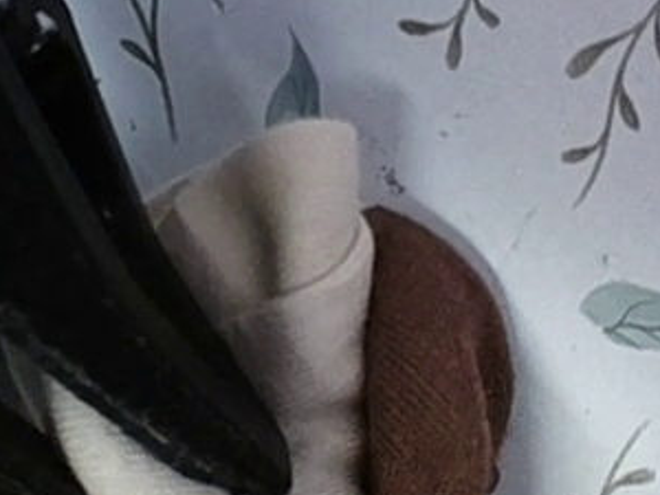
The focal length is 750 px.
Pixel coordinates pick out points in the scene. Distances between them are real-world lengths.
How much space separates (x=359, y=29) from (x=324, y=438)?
2.66 inches

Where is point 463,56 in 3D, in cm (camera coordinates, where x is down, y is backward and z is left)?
(-3.0, -11.5, -2.1)

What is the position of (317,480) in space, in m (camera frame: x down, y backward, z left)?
(0.028, -0.087, 0.001)

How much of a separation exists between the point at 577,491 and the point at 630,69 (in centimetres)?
6.1

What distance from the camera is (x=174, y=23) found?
0.137m

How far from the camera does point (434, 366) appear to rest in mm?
94

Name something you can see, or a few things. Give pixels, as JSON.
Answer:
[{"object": "dark brown band", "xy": [436, 436]}]

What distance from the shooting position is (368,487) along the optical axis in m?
0.092

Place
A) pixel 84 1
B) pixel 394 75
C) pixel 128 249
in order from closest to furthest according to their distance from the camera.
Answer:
pixel 128 249 < pixel 394 75 < pixel 84 1

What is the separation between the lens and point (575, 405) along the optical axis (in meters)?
0.101

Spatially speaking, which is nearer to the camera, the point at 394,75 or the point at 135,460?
the point at 135,460

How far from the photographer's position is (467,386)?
9.4cm

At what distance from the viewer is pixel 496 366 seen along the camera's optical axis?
0.100m

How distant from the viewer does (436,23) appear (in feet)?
0.384

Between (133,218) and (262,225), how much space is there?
17mm

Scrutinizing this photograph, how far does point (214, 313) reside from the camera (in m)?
0.097

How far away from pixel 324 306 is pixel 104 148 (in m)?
0.035

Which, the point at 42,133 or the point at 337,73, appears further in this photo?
the point at 337,73
